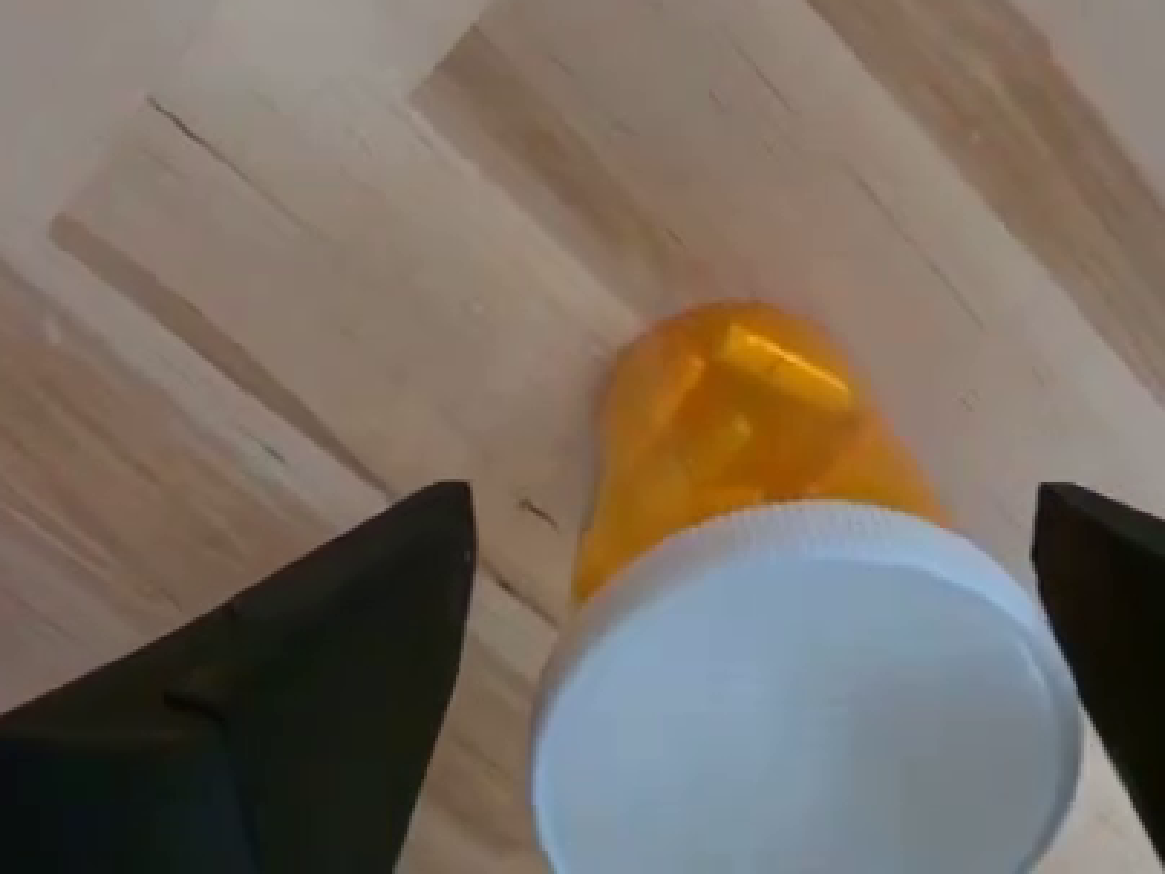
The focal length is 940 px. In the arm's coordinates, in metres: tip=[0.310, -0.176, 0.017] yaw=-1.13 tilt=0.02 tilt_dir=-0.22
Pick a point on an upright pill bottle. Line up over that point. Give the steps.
Upright pill bottle: at (768, 601)
Where the gripper would land: (771, 515)
Error right in the picture ≈ -0.004 m
Error up in the picture ≈ 0.014 m (measured parallel to the ground, though from here the point appears below the landing spot)
Picture right, in the arm's axes = (cos(yaw), sin(yaw)) = (cos(-1.13), sin(-1.13)) = (0.427, -0.904)
Picture up, in the arm's axes = (-sin(yaw), cos(yaw)) = (0.904, 0.427)
Move = error right · picture right + error up · picture up = -0.004 · (0.427, -0.904) + 0.014 · (0.904, 0.427) = (0.011, 0.010) m
Goal = tip + move = (0.310, -0.176) + (0.011, 0.010) = (0.321, -0.166) m
Length of the move = √(0.011² + 0.010²) = 0.015 m
Lined up before moving (within 0.02 m)? 0.015 < 0.02, so yes
